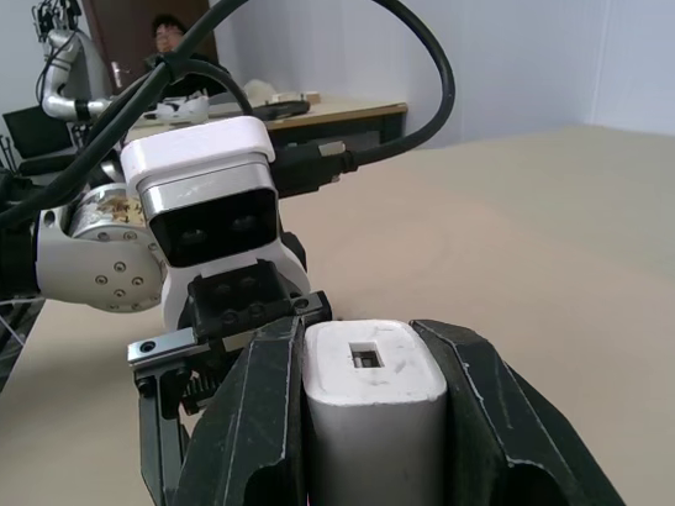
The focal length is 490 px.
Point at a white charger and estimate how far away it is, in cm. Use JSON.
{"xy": [375, 414], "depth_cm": 7.0}
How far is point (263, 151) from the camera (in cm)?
16.2
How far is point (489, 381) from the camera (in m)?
0.069
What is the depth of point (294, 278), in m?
0.209
